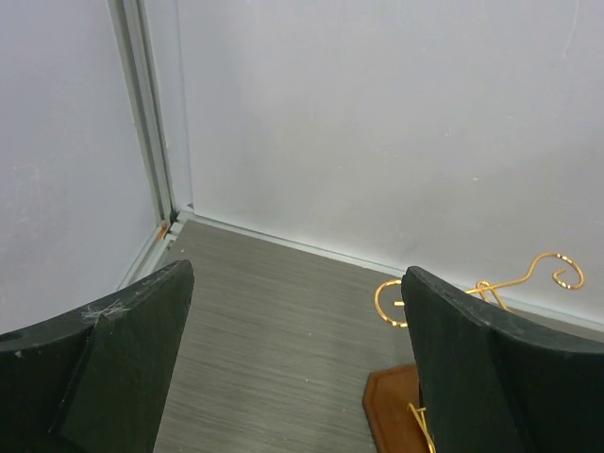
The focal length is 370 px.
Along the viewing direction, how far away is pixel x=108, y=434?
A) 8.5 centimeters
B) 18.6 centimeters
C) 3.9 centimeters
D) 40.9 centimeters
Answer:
A
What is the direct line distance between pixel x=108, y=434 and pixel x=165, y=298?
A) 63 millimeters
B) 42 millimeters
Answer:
B
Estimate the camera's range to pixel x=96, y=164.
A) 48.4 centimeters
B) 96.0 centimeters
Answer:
A
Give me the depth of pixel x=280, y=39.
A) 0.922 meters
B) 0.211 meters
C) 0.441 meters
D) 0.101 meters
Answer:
C
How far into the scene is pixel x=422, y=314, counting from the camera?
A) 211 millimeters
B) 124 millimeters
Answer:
B
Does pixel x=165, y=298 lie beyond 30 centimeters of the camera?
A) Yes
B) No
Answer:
B
